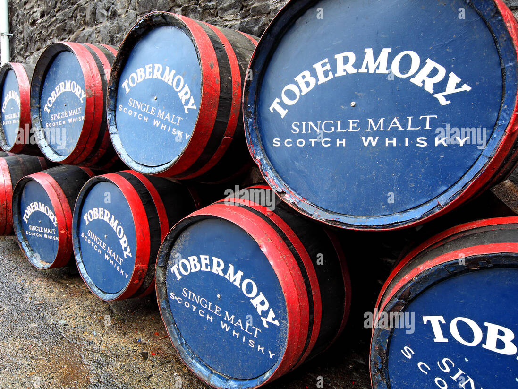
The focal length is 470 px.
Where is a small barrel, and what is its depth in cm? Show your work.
Pixel: (250, 290)
Edges: (178, 351), (323, 228)
Size in pixels = sqrt((323 - 178)**2 + (351 - 228)**2) = 190 px
Actual size ~ 60.0 cm
Depth = focal length * actual size / size in pixels = 470 * 60.0 / 190 = 148.4 cm
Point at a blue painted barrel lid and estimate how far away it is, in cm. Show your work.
Pixel: (225, 305)
Edges: (201, 220), (247, 387)
Size in pixels = sqrt((247 - 201)**2 + (387 - 220)**2) = 173 px
Actual size ~ 55.8 cm
Depth = focal length * actual size / size in pixels = 470 * 55.8 / 173 = 151.6 cm
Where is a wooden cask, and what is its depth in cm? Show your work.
Pixel: (180, 99)
Edges: (174, 14), (186, 177)
Size in pixels = sqrt((186 - 174)**2 + (177 - 14)**2) = 163 px
Actual size ~ 57.1 cm
Depth = focal length * actual size / size in pixels = 470 * 57.1 / 163 = 164.6 cm
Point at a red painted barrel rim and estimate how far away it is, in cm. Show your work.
Pixel: (284, 276)
Edges: (225, 206), (263, 383)
Size in pixels = sqrt((263 - 225)**2 + (383 - 206)**2) = 181 px
Actual size ~ 53.0 cm
Depth = focal length * actual size / size in pixels = 470 * 53.0 / 181 = 137.6 cm
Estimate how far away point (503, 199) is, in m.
1.171
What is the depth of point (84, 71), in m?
2.036
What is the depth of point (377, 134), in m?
1.188
